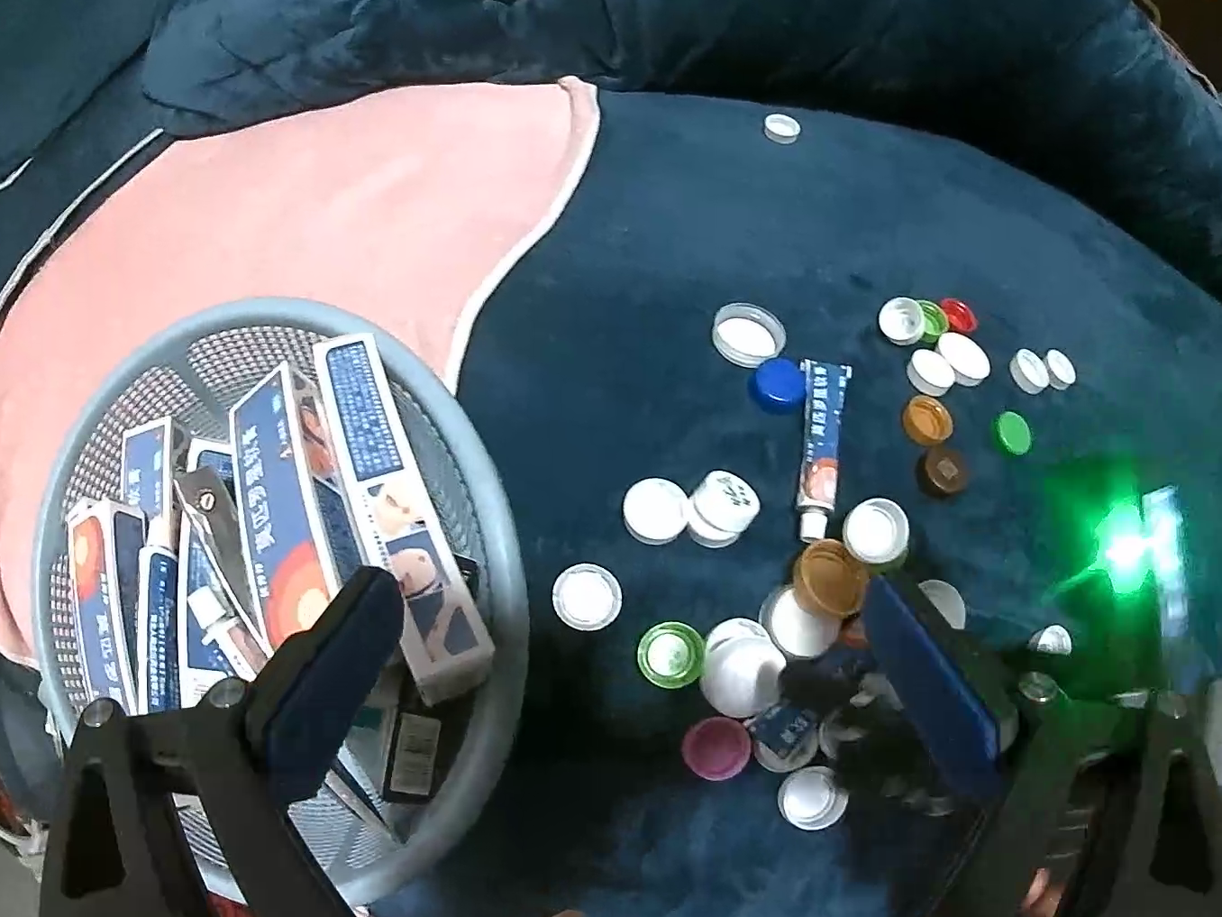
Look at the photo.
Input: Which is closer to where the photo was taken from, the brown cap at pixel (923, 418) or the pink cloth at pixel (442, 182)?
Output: The brown cap
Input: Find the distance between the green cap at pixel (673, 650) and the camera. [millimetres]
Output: Approx. 222 millimetres
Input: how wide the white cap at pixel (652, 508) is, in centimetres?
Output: Approx. 2.8 centimetres
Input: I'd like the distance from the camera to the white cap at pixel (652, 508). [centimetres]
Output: Approx. 24.5 centimetres
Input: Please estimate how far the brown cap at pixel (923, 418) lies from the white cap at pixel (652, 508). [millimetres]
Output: Approx. 159 millimetres
